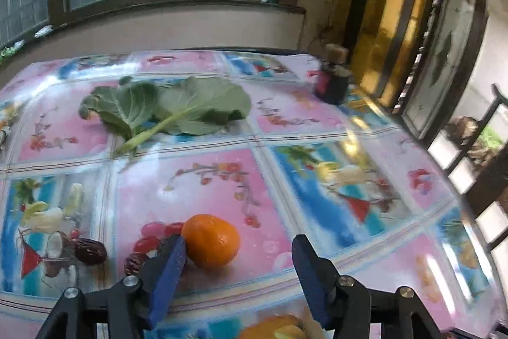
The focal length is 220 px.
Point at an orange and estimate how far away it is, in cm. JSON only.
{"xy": [211, 240], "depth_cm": 11.9}
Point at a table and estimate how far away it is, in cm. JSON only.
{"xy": [401, 243], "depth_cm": 15.6}
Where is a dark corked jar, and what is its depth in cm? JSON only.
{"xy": [334, 78], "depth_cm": 28.0}
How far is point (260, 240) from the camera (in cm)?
15.5
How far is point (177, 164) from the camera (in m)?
0.20
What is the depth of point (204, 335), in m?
0.11
